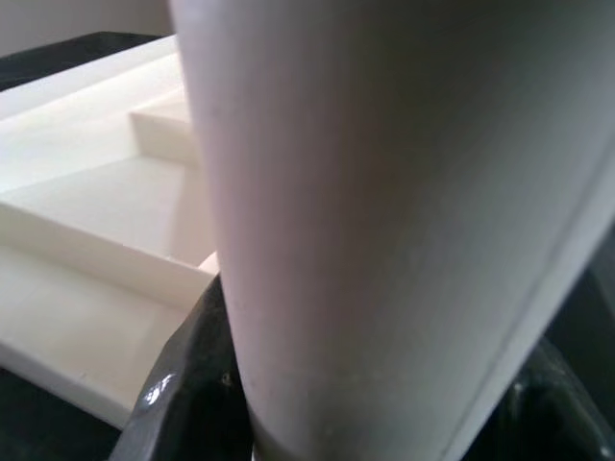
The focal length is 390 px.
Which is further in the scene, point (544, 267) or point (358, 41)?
point (544, 267)

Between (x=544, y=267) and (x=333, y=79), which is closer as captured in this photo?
(x=333, y=79)

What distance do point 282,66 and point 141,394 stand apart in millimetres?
51

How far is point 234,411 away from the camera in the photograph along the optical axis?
0.198 feet

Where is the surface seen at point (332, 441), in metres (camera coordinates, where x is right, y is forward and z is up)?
(0.004, 0.057, -0.032)

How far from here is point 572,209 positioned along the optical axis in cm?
6.2

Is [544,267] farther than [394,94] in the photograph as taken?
Yes

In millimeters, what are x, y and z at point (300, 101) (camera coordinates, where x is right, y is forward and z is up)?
(-1, 44, 14)

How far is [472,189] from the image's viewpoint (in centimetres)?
4.5

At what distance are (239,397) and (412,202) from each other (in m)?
0.04

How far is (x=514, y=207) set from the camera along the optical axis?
49 mm

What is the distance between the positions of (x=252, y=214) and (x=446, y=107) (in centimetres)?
2.8

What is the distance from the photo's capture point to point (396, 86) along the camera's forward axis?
41 millimetres

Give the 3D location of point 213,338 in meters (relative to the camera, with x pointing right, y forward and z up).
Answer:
(-0.015, 0.061, -0.018)

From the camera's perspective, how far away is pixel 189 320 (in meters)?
0.06

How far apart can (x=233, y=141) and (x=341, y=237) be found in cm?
1.9

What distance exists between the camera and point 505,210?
48mm

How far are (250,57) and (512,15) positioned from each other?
0.03 meters

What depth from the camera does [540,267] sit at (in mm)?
65

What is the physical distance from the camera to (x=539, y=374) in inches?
2.43
